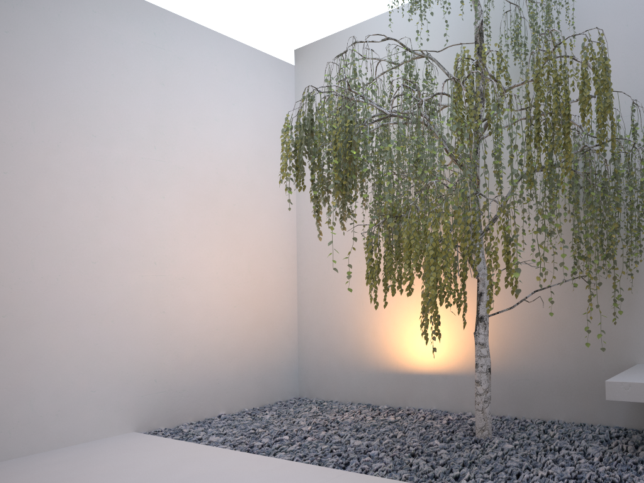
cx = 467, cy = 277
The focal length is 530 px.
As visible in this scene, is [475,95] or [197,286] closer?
[475,95]

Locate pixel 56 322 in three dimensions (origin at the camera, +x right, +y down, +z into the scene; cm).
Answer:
(-268, 29, 343)

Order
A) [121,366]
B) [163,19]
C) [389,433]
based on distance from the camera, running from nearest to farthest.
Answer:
[389,433] < [121,366] < [163,19]

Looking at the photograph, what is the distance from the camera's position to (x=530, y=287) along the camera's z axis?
12.5 ft

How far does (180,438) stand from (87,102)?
2.41 m

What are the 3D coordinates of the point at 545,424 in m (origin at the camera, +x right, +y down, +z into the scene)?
(0.53, 1.00, 3.59)

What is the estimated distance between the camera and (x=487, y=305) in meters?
2.40

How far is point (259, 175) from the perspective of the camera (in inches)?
188

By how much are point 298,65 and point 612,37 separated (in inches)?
123

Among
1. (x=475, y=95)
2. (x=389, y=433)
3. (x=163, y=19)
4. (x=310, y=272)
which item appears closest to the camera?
(x=475, y=95)

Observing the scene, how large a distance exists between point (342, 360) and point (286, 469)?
2013mm

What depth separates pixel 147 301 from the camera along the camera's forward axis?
3.91 meters

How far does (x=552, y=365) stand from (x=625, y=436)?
691 millimetres

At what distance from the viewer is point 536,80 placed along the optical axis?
2.51 metres

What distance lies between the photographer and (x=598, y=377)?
11.6 ft

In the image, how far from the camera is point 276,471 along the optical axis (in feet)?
9.00

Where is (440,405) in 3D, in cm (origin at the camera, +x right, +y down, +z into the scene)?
(-22, 102, 420)

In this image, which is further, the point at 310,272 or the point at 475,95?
the point at 310,272

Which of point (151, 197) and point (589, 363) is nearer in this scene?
point (589, 363)

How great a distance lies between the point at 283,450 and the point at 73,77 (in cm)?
289

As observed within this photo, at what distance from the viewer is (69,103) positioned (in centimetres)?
354

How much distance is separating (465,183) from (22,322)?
2.96m

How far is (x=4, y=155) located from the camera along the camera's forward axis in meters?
3.23
